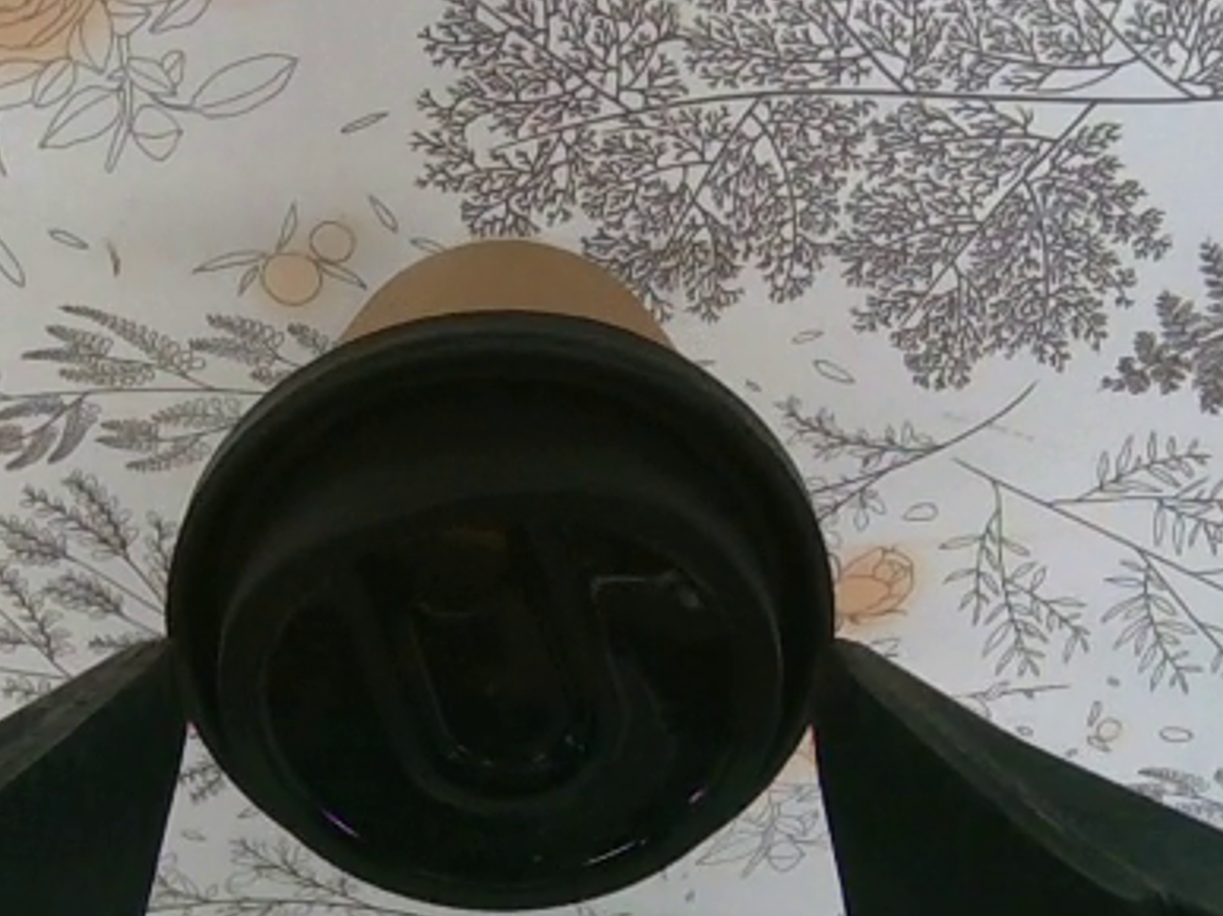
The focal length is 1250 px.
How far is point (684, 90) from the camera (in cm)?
22.4
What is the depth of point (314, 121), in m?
0.226
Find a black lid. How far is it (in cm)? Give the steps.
Location: (500, 604)
Edge pixels: (279, 383), (722, 826)
Apparent size = sqrt((722 - 279)^2 + (826 - 383)^2) = 626 px
True size: about 8.1 cm
Distance = focal length * true size / apparent size = 1250 * 8.1 / 626 = 16.2 cm
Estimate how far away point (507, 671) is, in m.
0.154
